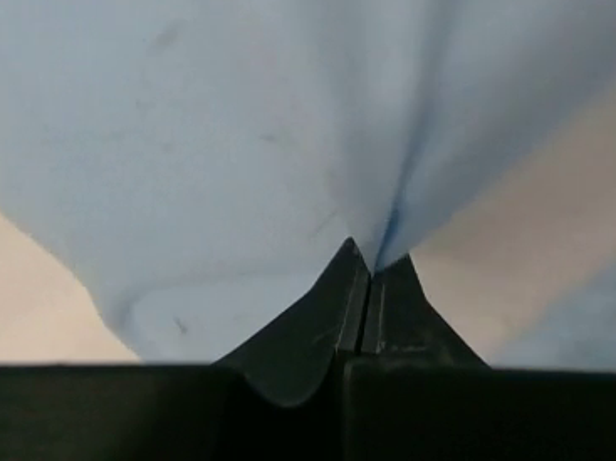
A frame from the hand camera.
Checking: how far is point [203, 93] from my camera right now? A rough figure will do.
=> 318 millimeters.
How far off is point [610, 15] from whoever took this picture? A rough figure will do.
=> Depth: 267 millimeters.
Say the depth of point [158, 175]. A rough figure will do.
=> About 343 millimeters.
